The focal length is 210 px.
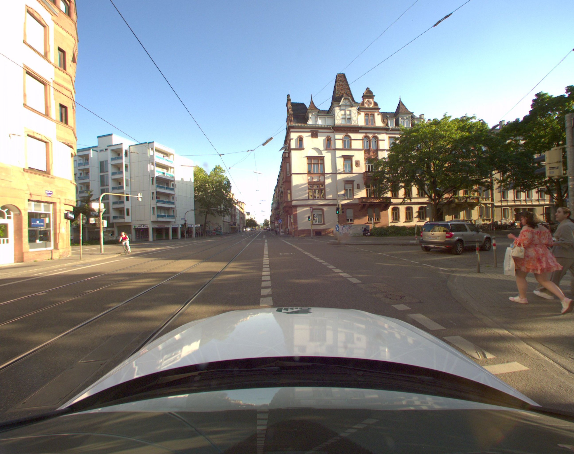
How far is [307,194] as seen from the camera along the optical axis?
110 ft

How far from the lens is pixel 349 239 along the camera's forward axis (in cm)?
2569

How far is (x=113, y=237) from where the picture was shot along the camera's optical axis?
38001mm

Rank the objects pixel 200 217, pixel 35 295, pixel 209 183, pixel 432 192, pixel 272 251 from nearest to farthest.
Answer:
pixel 35 295, pixel 272 251, pixel 432 192, pixel 209 183, pixel 200 217

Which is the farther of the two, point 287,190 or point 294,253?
point 287,190

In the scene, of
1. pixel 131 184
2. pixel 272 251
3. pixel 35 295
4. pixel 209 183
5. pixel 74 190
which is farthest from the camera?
pixel 209 183

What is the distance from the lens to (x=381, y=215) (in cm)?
3466

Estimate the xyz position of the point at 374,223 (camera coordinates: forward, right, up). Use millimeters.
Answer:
(28153, 10896, 342)

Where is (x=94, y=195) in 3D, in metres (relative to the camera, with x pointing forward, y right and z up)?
(42.71, -39.12, 5.84)

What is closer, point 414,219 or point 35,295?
point 35,295

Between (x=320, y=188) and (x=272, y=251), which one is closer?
(x=272, y=251)

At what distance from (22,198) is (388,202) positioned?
122 feet

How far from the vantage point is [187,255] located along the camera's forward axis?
1333cm

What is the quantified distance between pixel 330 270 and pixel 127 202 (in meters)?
46.7

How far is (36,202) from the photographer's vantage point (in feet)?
41.5

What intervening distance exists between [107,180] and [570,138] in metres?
55.0

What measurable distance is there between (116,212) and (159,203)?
30.7 ft

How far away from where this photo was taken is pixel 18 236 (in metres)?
11.6

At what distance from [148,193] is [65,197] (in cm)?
2884

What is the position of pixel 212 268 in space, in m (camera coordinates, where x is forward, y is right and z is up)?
(8.60, -3.13, -1.69)

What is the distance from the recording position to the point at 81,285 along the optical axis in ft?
21.5

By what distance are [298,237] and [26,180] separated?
25058mm

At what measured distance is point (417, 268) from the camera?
24.5 feet
